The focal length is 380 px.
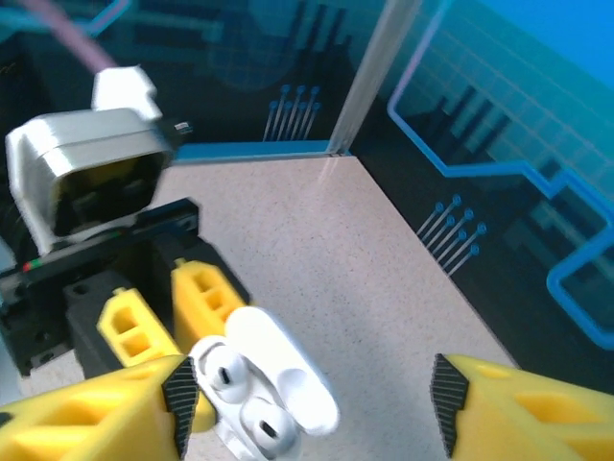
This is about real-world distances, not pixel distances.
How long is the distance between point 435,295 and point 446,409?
66.1 centimetres

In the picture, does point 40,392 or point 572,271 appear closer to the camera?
point 40,392

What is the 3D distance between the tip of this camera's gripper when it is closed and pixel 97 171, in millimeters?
96

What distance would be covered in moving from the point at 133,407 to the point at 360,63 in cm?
86.9

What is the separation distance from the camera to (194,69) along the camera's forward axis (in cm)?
66.9

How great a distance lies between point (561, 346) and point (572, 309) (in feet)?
0.214

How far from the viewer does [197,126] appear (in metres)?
0.760

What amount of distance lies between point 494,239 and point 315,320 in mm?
353

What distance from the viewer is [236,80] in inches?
28.38

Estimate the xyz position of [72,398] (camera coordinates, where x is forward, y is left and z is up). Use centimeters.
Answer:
(7.0, 4.5, -3.1)

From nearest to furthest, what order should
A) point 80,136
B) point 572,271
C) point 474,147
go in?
point 80,136 → point 572,271 → point 474,147

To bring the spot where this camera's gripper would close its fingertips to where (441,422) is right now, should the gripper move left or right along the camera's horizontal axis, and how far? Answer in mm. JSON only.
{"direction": "right", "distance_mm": 32}

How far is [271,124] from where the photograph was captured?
0.842 metres

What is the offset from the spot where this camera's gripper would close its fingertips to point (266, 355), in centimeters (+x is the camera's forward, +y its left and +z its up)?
(5.9, 1.8, -1.4)

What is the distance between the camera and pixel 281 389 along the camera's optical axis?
14.9cm

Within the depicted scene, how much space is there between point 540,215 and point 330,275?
0.354 metres

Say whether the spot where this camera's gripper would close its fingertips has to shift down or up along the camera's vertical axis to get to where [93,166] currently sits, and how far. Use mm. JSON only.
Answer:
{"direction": "up", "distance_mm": 56}

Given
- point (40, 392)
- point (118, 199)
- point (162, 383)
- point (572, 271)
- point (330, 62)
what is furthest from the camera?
point (330, 62)

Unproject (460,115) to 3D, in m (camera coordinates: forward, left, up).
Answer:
(0.689, -0.282, 0.219)

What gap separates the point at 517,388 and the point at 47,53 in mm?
709

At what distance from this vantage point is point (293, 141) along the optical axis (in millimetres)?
911

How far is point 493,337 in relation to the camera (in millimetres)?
688

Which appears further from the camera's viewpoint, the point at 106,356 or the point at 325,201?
the point at 325,201

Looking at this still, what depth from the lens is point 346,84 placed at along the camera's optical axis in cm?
85.0

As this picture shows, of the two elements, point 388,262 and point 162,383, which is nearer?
point 162,383

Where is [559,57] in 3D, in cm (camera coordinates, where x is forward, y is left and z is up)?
(54.2, -36.6, 25.8)

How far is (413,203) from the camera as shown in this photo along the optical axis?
0.813m
